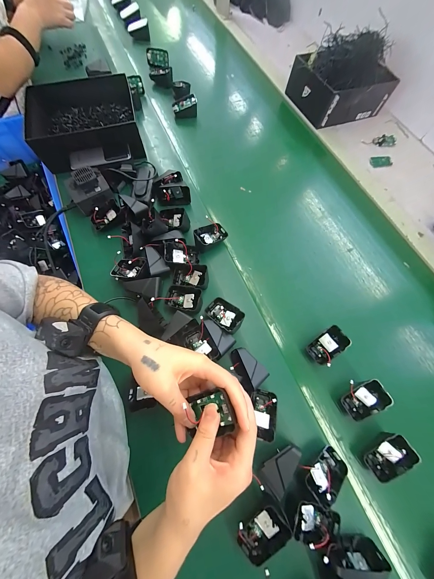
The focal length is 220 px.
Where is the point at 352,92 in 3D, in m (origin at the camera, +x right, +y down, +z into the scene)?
(0.366, -0.532, 0.586)

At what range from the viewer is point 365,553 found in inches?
11.49

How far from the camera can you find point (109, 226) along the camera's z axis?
1.505ft

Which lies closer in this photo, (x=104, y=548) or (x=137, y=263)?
(x=104, y=548)

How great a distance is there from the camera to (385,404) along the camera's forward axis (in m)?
0.34

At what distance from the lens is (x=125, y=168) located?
490 millimetres

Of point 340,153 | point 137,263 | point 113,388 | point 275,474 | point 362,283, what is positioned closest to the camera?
point 275,474

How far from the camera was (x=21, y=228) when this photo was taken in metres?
0.62

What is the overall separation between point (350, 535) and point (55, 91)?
3.411 feet

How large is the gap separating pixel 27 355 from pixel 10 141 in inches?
33.79

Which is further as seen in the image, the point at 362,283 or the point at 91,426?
the point at 362,283

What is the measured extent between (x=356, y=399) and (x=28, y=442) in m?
0.44

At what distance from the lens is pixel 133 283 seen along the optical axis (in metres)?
0.39

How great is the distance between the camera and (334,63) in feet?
1.81

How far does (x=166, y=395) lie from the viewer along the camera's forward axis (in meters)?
0.22

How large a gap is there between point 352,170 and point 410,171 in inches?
6.79

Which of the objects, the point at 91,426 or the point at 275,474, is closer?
the point at 91,426

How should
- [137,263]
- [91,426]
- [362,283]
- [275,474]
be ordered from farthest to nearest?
[362,283] → [137,263] → [275,474] → [91,426]

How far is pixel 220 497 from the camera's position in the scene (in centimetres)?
20.1

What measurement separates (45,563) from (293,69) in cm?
100.6

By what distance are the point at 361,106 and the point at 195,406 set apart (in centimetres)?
88.1

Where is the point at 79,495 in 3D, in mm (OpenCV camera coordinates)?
(-124, 185, 195)

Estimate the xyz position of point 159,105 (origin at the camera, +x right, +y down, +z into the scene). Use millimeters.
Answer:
(-173, -557, 657)
